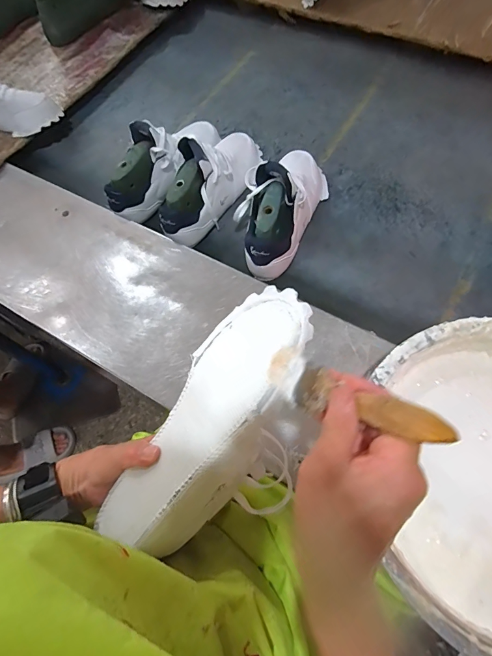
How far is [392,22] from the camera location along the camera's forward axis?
2.811 feet

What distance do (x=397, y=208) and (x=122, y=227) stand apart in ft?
1.628

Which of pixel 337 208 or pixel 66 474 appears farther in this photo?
pixel 337 208

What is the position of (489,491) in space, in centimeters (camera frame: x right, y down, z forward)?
(26.1, 17.5, 39.4)

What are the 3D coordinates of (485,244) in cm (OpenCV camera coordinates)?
(41.0, -14.3, 62.9)

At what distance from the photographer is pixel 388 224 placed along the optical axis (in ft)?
2.158

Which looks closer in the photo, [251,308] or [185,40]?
[251,308]

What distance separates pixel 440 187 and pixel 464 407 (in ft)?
1.481

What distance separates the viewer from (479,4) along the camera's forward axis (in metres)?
0.865

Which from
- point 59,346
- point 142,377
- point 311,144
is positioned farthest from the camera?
point 59,346

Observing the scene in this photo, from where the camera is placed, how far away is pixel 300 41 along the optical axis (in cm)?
90.1

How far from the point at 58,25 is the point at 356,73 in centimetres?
72.1

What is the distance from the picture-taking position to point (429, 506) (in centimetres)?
39.9

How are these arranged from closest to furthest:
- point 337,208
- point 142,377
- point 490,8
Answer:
point 142,377 < point 337,208 < point 490,8

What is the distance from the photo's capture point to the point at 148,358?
55.0 centimetres

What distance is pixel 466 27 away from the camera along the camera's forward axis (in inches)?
32.82

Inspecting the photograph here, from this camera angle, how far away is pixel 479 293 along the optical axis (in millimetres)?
581

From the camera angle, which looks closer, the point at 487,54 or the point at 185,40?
the point at 487,54

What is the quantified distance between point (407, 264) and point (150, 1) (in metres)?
0.939

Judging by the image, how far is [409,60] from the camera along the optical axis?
839 millimetres

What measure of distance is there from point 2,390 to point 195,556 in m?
1.086

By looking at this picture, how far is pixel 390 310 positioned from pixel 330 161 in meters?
0.352

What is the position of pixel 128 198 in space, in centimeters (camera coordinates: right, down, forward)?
(-20.9, -23.0, 65.4)
